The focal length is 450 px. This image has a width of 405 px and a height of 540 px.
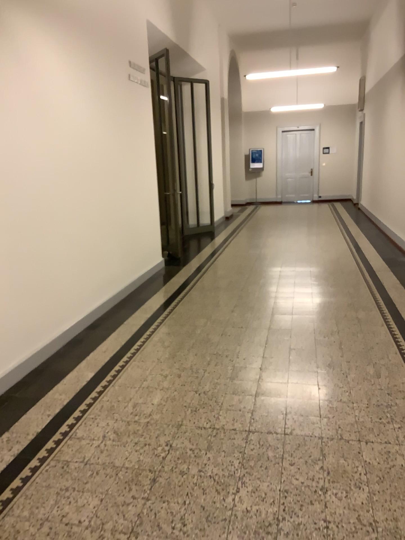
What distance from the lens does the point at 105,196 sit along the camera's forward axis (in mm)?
4824

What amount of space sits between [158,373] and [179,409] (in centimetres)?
54

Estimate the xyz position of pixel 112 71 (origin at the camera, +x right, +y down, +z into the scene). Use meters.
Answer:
(-0.98, -2.10, 4.95)

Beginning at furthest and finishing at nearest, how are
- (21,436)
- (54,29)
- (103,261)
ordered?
(103,261)
(54,29)
(21,436)

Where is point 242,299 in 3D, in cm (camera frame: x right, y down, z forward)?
(44, 39, 493)

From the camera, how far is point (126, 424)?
2686 millimetres

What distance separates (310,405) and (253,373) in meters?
0.55

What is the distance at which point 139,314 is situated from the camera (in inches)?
180

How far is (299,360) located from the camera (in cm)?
342

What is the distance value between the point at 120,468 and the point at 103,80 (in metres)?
3.89

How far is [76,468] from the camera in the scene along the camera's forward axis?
2320 mm

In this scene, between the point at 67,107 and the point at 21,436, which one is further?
the point at 67,107

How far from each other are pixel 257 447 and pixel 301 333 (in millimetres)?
1675

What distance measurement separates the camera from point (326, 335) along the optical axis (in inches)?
152

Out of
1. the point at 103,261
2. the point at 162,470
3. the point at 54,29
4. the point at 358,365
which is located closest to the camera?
the point at 162,470

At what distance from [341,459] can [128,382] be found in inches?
60.6

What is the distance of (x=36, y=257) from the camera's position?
3549mm

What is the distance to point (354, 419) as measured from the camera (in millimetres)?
2633

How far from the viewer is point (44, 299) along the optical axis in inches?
144

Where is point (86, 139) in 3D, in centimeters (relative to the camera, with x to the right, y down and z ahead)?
(-111, -121, 439)

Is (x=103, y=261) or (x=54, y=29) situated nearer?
(x=54, y=29)

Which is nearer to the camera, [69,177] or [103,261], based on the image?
[69,177]

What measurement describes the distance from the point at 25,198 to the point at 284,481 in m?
2.62
